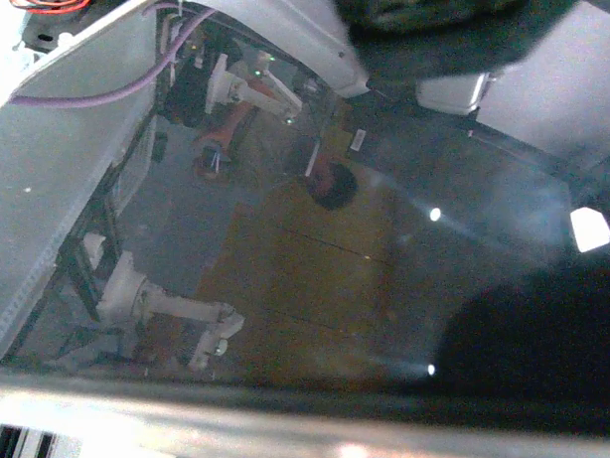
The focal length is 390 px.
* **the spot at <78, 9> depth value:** 13 in
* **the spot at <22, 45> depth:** 12 in
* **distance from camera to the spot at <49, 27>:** 13 in
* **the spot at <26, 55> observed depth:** 12 in
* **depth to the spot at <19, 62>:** 12 in
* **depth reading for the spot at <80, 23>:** 13 in
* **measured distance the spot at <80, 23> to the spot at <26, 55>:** 2 in
